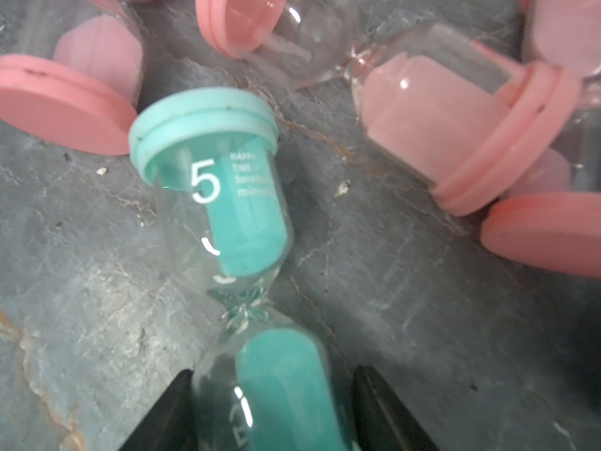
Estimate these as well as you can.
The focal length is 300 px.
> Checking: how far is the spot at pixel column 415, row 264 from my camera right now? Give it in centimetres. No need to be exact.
About 11 cm from the camera.
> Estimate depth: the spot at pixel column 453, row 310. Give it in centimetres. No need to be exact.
About 11 cm from the camera.
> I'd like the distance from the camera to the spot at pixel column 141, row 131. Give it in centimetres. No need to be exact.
About 7 cm.
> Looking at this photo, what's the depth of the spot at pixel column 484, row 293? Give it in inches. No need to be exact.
Somewhere near 4 in.
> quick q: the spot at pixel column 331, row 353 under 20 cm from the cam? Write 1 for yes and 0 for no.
1
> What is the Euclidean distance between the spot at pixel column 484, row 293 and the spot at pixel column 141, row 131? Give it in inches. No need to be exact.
Approximately 5 in.
